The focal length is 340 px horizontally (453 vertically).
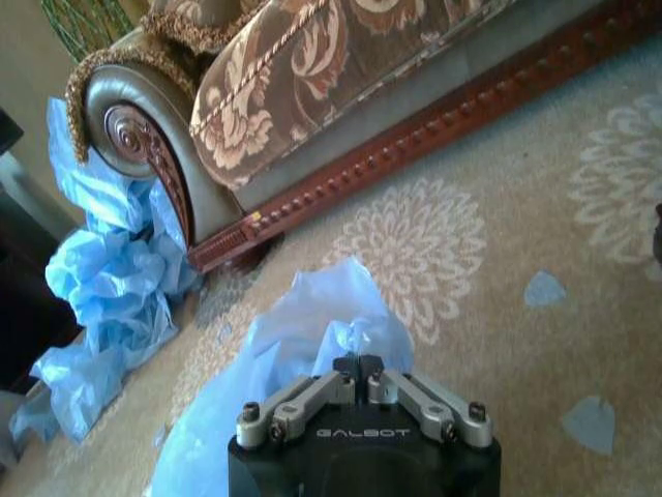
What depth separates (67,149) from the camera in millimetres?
1341

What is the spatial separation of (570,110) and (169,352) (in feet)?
4.166

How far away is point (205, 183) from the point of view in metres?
0.955

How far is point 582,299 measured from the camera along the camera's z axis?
530 mm

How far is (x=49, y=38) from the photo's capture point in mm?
1905

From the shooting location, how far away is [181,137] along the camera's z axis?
890mm

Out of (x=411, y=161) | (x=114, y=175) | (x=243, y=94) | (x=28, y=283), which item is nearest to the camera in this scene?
(x=243, y=94)

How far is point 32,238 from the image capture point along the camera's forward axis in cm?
180.4

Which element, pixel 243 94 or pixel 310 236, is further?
pixel 310 236

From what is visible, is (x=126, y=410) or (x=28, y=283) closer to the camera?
(x=126, y=410)

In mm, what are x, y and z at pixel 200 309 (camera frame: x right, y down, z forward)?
(-484, 146, 1207)

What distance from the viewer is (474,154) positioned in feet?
2.805

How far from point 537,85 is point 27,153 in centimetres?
248.5

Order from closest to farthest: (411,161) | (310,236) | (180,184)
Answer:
(411,161)
(180,184)
(310,236)

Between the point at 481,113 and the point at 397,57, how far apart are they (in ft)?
0.785

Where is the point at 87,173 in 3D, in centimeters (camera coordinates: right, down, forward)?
(-98.8, -24.4, 133.1)

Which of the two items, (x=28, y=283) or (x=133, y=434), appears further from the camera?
(x=28, y=283)

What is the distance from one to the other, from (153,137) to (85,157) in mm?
201

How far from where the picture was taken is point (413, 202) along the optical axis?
0.887 m

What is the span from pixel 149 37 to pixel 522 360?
997mm

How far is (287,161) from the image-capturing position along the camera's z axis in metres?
0.892

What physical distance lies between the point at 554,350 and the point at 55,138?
69.77 inches

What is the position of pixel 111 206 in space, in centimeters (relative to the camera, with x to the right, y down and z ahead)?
(-89.2, -14.5, 133.1)
